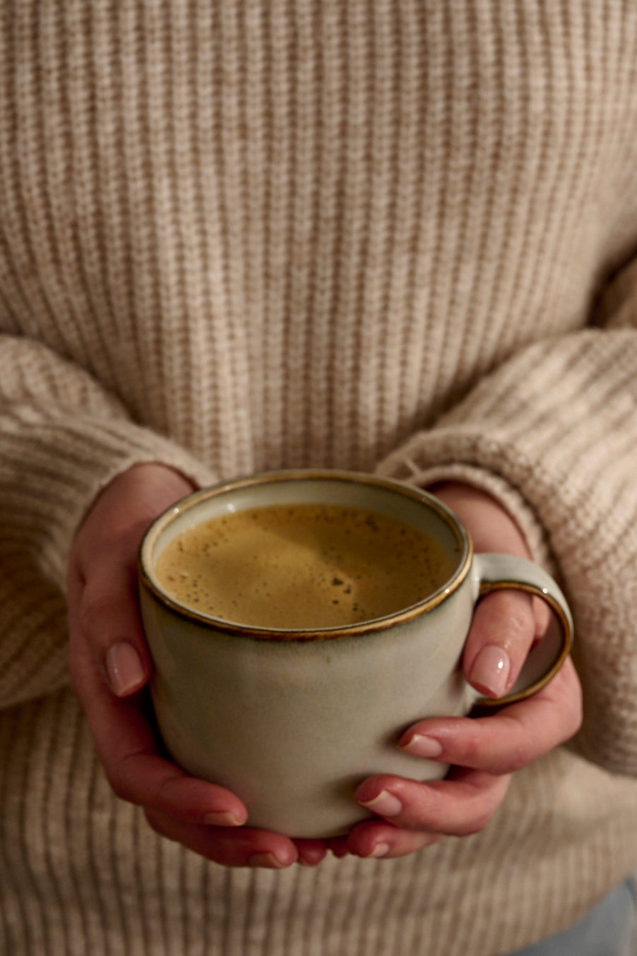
Tell me the distance between the ceramic mug at pixel (327, 673) and the surface at (621, 481).
[A] 11.3 centimetres
[B] 6.6 centimetres
[C] 19.5 centimetres
C
Tell me the distance between the surface at (485, 496) and the surface at (427, 57).
[A] 29.4 centimetres
[B] 10.9 centimetres
[C] 6.7 centimetres
[D] 17.9 centimetres
D
From this vantage point, how far off is the ceramic mug at pixel (327, 673)?
[A] 49.3 centimetres
[B] 35.0 centimetres
B
Can you tell how far the surface at (621, 481) is from the camera?
[A] 20.7 centimetres
[B] 50.0 centimetres
[C] 32.2 centimetres
[D] 13.3 centimetres
B
